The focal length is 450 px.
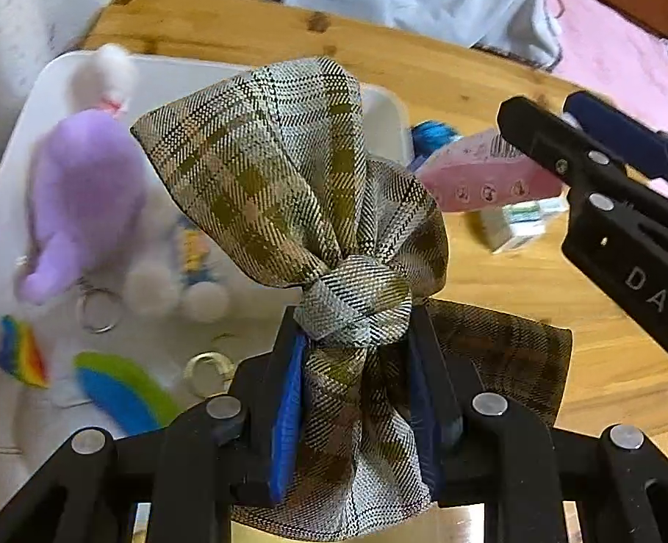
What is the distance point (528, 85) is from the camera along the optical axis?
0.464 m

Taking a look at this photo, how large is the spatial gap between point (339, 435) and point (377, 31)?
438 mm

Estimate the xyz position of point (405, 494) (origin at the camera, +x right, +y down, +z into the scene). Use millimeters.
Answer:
(18, 60, 110)

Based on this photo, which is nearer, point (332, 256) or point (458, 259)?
point (332, 256)

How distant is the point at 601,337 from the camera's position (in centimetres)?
35.6

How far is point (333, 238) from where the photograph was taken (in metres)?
0.110

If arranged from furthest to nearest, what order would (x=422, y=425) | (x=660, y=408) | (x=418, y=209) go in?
(x=660, y=408)
(x=418, y=209)
(x=422, y=425)

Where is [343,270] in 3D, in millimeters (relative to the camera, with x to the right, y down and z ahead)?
(2, 0, 107)

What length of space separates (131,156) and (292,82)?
14.5cm

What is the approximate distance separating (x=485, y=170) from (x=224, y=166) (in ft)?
0.294

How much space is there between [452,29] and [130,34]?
48.7 centimetres

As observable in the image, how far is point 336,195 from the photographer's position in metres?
0.113

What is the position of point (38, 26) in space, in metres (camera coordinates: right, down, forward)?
(-0.258, -0.197, 0.283)

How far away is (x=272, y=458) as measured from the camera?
72 millimetres

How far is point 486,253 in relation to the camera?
0.354m

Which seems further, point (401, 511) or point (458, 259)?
point (458, 259)

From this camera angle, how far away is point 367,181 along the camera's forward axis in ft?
0.390

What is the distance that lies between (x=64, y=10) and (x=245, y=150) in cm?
38.5

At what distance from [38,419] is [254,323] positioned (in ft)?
0.451

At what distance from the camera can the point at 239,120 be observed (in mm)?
110

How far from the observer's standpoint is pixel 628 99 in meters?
0.701

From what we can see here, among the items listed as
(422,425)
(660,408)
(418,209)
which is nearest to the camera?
(422,425)
